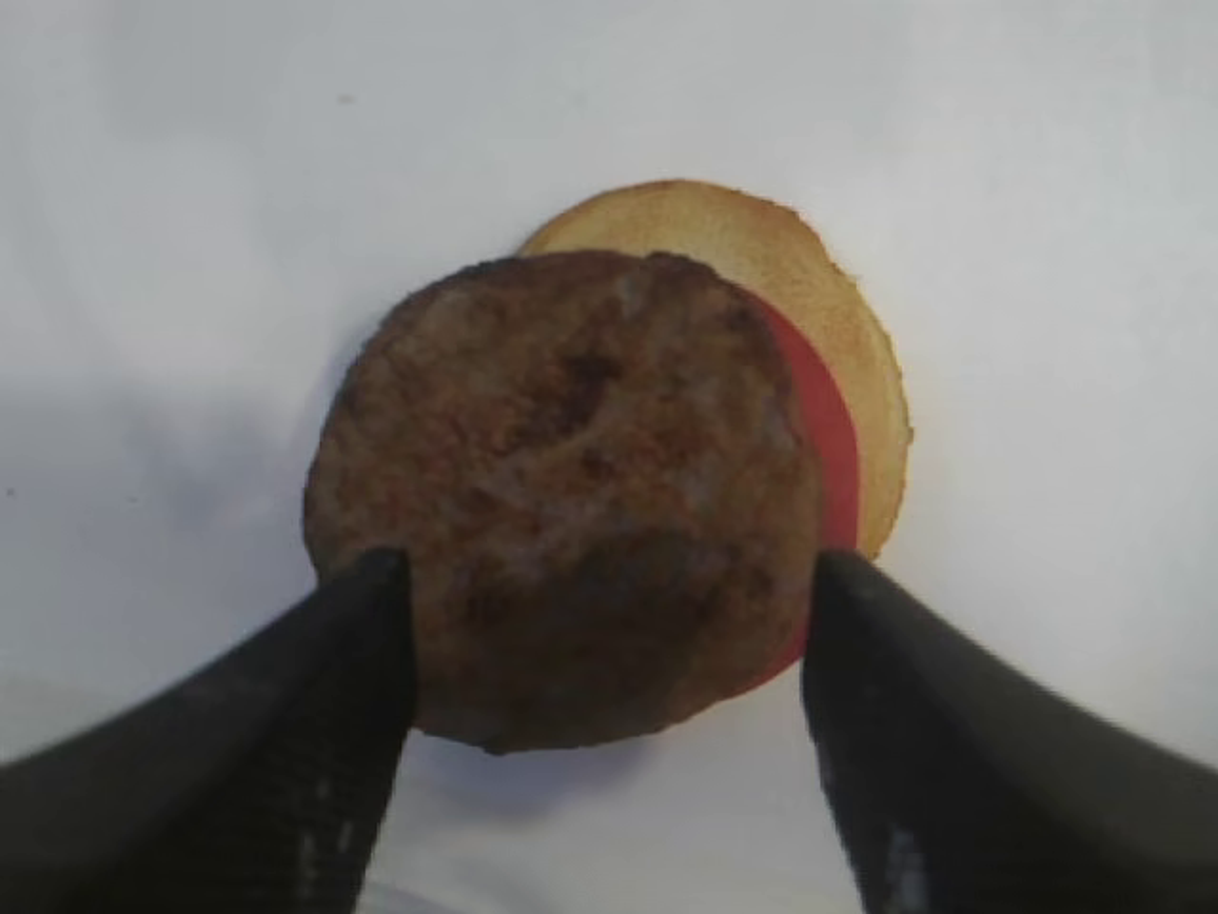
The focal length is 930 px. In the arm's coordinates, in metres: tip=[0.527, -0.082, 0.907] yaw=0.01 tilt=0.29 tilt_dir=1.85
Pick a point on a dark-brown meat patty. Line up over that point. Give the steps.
Dark-brown meat patty: pixel (564, 496)
Where the gripper would land: (626, 556)
Gap right in the picture: about -0.011 m
Gap up in the picture: about 0.010 m
Picture right, in the arm's axes = (cos(yaw), sin(yaw)) = (cos(0.01), sin(0.01)) = (1.000, 0.010)
Picture up, in the arm's axes = (-sin(yaw), cos(yaw)) = (-0.010, 1.000)
Move = gap right * picture right + gap up * picture up = -0.011 * (1.000, 0.010) + 0.010 * (-0.010, 1.000) = (-0.011, 0.010) m
Target = tip + move = (0.527, -0.082) + (-0.011, 0.010) = (0.516, -0.072) m
Length of the move = sqrt((-0.011)^2 + 0.010^2) = 0.015 m
Already lined up (within 0.02 m)? 0.015 < 0.02, so yes
